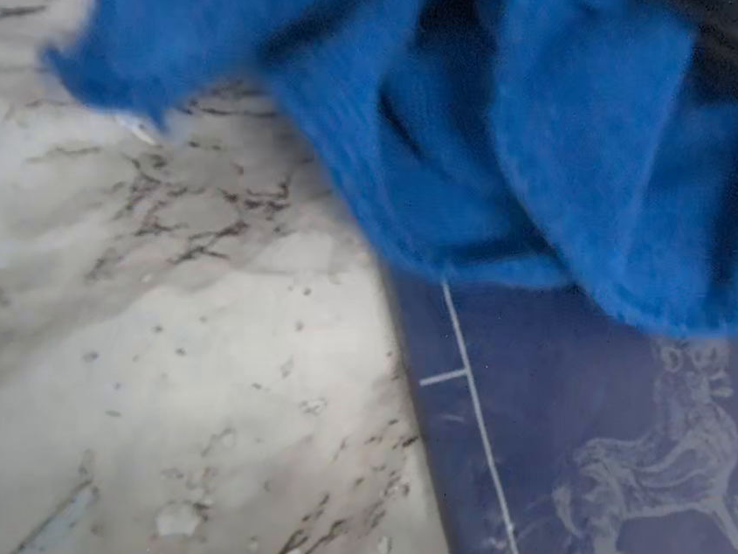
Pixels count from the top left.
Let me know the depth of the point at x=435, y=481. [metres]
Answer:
0.102 m.
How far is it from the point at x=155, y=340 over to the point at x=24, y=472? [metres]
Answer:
0.025 m.
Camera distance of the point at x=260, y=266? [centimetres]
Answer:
11.0 cm.
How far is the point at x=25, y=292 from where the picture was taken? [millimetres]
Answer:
102 mm.
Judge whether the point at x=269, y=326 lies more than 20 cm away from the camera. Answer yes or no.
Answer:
No.
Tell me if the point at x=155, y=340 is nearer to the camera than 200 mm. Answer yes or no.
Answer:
Yes.
